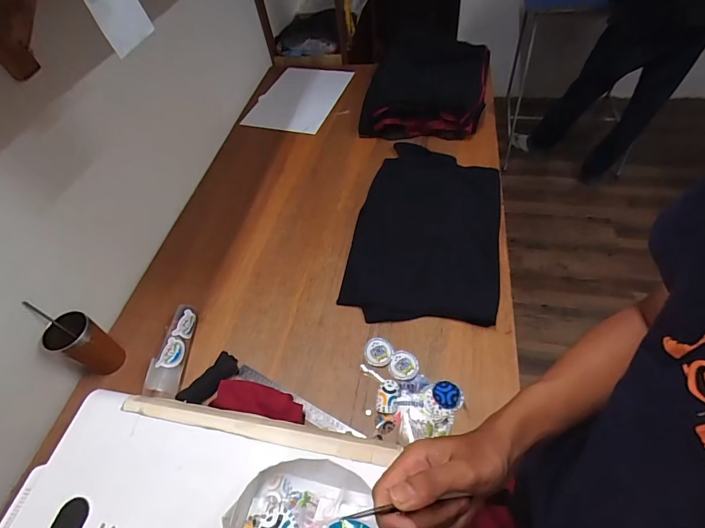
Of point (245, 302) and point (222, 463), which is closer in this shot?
point (222, 463)

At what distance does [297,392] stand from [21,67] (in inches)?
29.32

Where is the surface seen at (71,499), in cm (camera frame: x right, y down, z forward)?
(-38.0, 31.9, 51.4)

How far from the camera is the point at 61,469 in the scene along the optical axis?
538mm

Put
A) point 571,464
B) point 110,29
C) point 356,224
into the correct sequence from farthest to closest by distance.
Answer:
point 356,224, point 110,29, point 571,464

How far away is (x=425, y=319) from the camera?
0.819 m

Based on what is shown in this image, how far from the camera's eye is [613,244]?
6.142ft

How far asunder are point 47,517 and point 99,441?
100 mm

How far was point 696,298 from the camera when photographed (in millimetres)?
273

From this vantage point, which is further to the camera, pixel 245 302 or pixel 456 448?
pixel 245 302

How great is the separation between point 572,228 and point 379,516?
2025 millimetres

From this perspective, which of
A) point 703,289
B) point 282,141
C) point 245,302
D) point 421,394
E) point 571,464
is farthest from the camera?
point 282,141

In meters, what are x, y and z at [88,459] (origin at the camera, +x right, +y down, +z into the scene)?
(-0.376, 0.279, 0.542)

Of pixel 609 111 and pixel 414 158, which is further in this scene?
pixel 609 111

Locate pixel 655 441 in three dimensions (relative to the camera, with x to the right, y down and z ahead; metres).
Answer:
(0.232, 0.136, 0.290)

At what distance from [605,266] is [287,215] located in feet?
5.121

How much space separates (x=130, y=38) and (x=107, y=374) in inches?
25.81

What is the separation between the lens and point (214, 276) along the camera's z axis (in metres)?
0.925

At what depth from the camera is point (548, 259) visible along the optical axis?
1.819 m

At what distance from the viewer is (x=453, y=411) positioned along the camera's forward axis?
0.704 meters

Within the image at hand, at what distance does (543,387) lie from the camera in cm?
37.7

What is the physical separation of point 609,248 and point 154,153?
203.1 centimetres

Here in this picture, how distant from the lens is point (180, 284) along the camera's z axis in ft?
3.002
